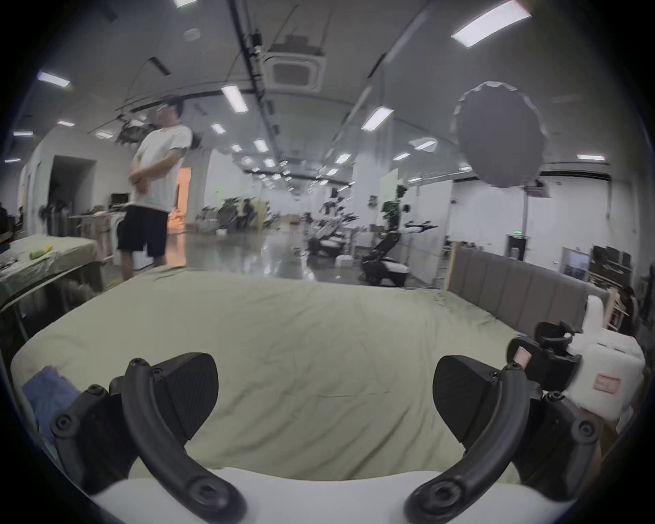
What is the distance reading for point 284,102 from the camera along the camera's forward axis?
5.460 m

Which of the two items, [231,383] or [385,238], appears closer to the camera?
[231,383]

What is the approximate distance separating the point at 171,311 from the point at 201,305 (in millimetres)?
123

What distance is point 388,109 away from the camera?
309.7 centimetres

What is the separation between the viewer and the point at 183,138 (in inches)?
35.48

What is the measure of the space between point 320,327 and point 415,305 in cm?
56.6

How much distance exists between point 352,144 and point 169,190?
7.532 metres

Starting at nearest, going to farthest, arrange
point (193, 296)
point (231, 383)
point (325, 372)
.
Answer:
point (231, 383) < point (325, 372) < point (193, 296)

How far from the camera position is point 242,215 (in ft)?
21.189

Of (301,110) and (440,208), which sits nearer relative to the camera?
(440,208)

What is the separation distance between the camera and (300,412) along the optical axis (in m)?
0.292

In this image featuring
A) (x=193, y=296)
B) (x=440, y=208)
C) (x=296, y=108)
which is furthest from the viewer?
(x=296, y=108)

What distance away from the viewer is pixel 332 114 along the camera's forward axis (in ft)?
19.459

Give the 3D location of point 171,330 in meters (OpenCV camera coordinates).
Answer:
(-0.454, 0.196, 0.423)

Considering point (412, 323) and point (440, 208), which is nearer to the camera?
point (412, 323)

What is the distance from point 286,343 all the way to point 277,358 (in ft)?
0.236

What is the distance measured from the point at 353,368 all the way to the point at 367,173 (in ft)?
21.631

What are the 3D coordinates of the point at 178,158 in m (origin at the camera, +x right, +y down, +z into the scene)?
(-1.015, -0.711, 0.932)

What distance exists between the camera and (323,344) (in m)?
0.533

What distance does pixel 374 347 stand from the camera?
1.786ft

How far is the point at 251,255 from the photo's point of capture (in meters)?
3.532

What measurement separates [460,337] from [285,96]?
7944 mm

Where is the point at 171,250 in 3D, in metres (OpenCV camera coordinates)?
(-2.996, -0.246, 2.943)
